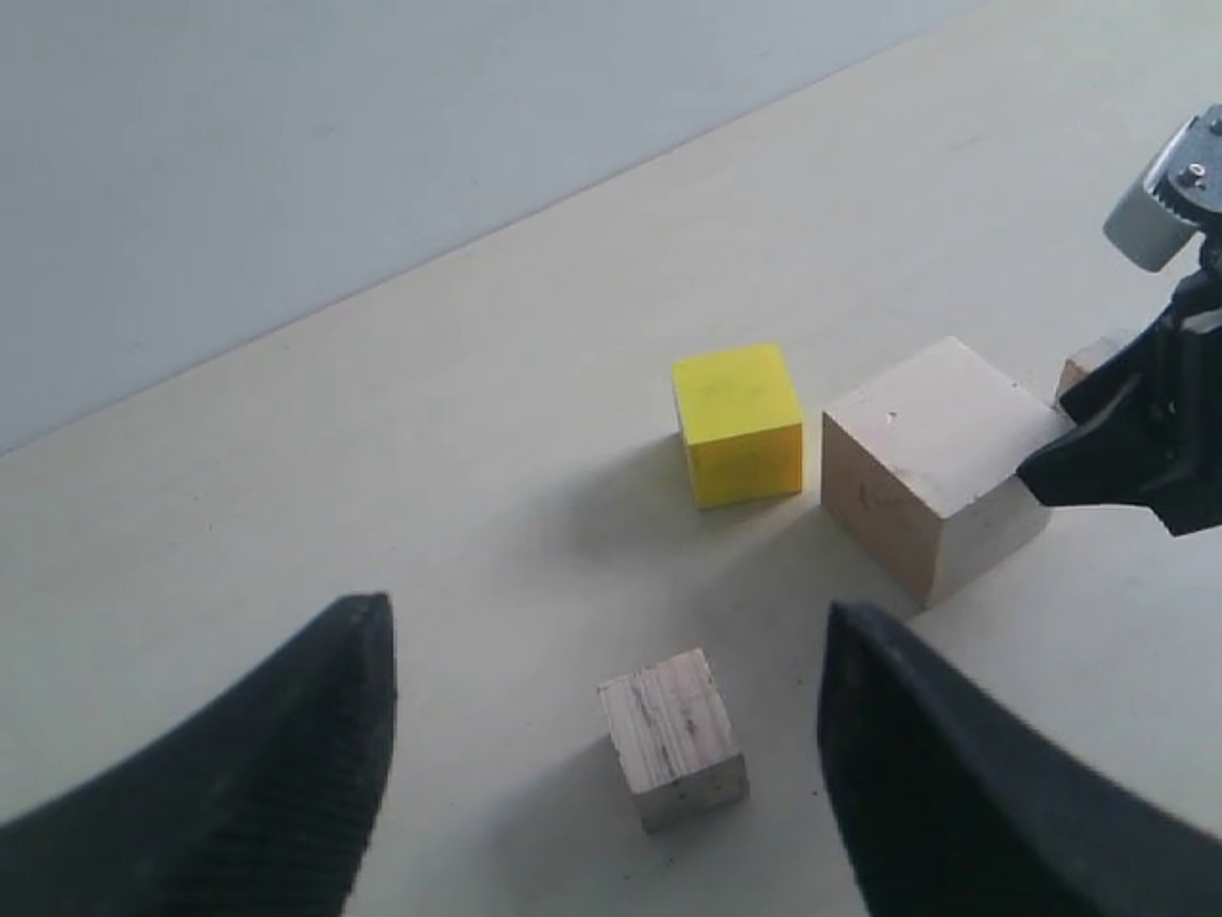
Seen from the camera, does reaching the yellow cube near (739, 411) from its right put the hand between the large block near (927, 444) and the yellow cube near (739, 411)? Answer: yes
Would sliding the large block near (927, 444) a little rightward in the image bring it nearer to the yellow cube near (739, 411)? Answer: no
